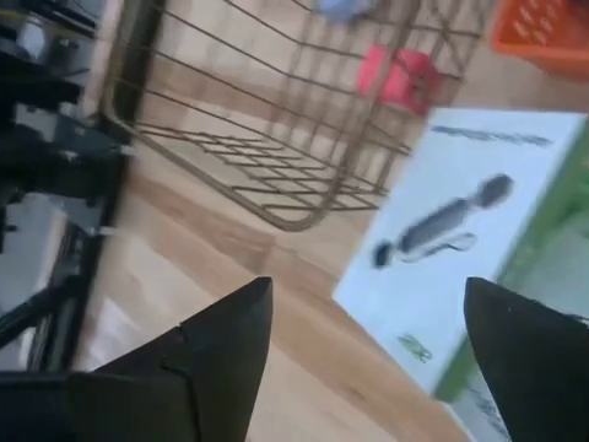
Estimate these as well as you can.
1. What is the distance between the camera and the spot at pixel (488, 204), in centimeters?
15.1 centimeters
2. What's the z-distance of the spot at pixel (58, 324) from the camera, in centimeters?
58.6 centimeters
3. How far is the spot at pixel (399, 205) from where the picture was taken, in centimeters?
19.7 centimeters
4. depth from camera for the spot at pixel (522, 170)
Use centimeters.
14.5 centimeters
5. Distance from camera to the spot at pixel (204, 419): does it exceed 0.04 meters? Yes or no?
yes
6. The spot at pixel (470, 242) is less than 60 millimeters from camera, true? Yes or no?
no
